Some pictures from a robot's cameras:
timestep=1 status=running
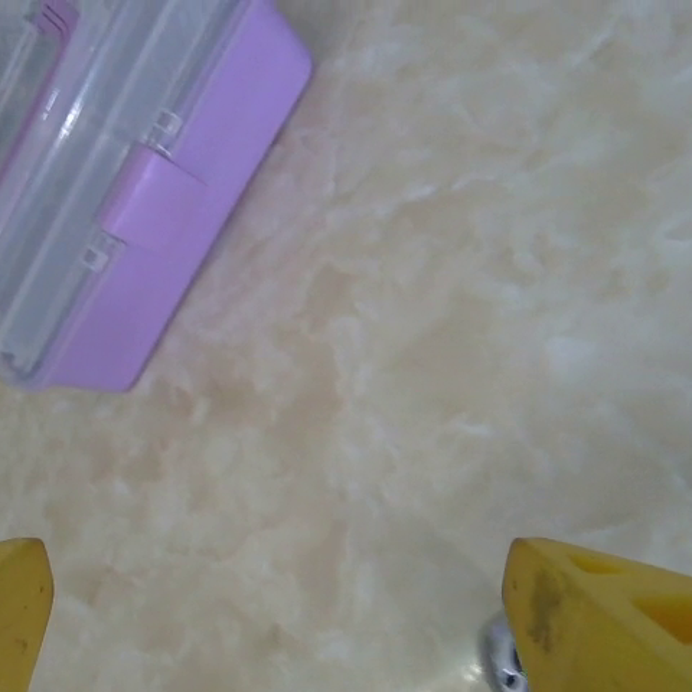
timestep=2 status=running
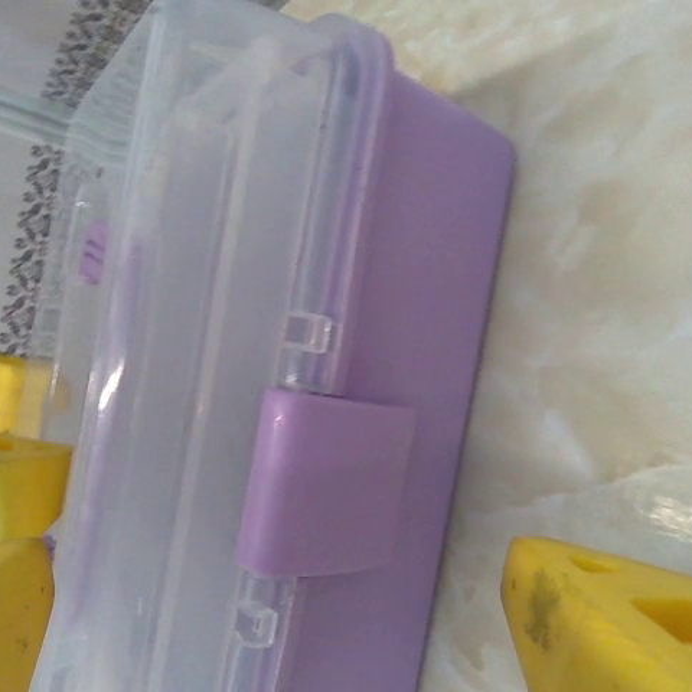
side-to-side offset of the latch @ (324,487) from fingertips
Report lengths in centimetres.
Right by 1.3 cm
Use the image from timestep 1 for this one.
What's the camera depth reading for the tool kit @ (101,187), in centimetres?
29.0 cm
